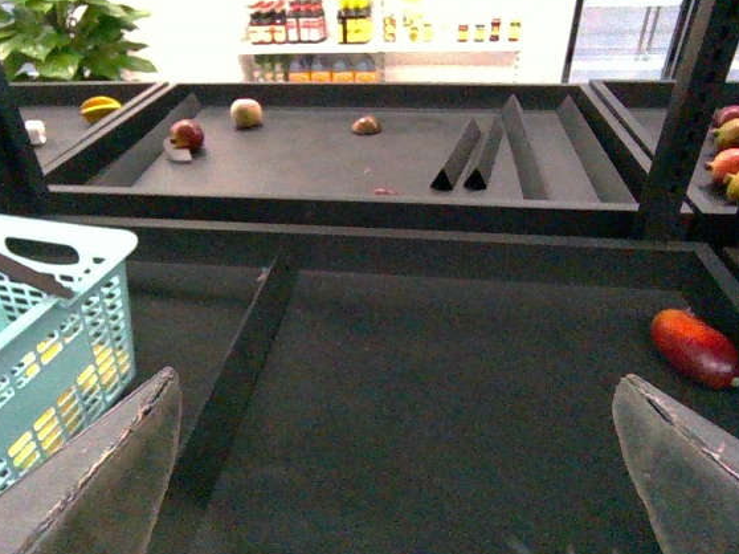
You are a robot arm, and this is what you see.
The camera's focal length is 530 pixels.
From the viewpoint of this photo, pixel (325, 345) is 70.2 cm away.
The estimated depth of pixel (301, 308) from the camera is 77.0 cm.
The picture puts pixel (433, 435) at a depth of 58.2 cm.
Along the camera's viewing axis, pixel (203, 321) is 74.1 cm out.
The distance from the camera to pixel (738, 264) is 72.1 cm.
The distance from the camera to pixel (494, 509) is 51.0 cm.
